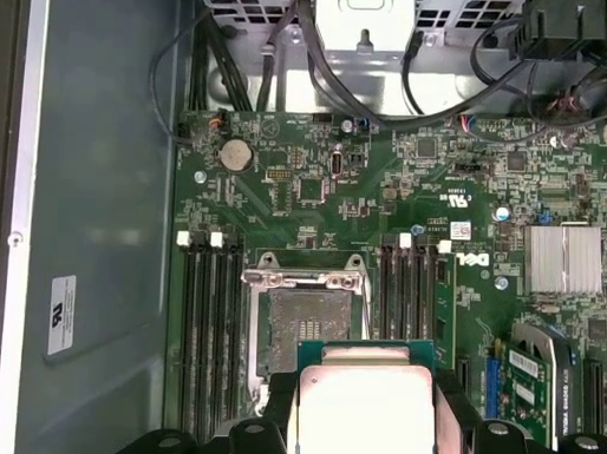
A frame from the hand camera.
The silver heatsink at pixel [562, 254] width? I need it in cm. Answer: Maybe 4.7 centimetres.
